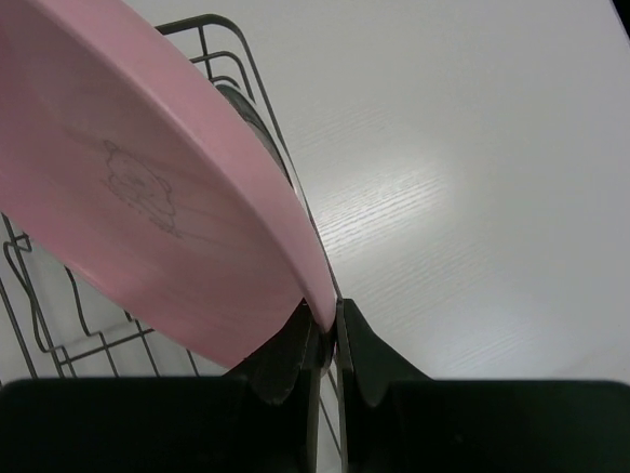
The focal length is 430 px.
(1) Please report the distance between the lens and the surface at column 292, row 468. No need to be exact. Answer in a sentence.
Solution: The depth is 71 millimetres.
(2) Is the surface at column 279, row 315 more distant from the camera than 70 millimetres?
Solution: Yes
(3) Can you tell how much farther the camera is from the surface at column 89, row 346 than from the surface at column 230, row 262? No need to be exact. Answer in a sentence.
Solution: That's about 190 millimetres.
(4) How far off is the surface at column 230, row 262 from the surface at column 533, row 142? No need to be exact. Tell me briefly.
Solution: Best guess: 382 millimetres.
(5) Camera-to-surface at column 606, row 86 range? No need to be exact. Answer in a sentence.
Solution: I'd estimate 450 millimetres.
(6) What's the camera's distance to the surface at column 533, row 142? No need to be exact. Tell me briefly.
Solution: Around 436 millimetres.
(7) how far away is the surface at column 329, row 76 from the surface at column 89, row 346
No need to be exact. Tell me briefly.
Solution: Somewhere around 330 millimetres.
